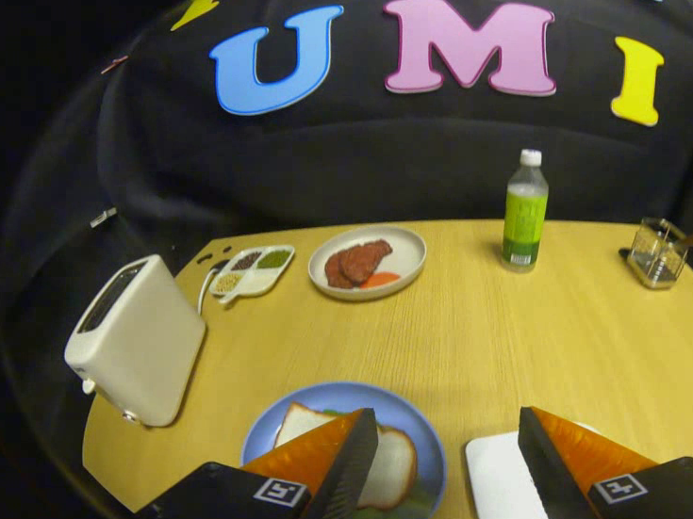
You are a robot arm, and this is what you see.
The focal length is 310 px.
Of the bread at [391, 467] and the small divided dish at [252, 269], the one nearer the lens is the bread.
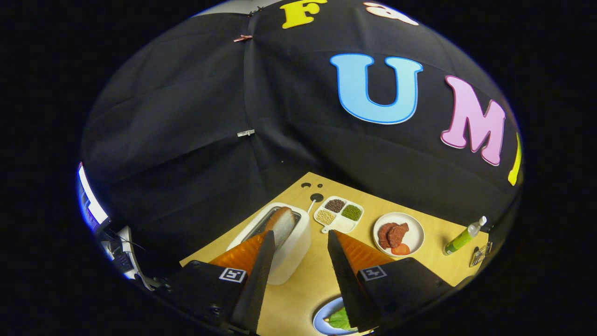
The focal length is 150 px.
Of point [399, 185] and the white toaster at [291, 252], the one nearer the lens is the white toaster at [291, 252].
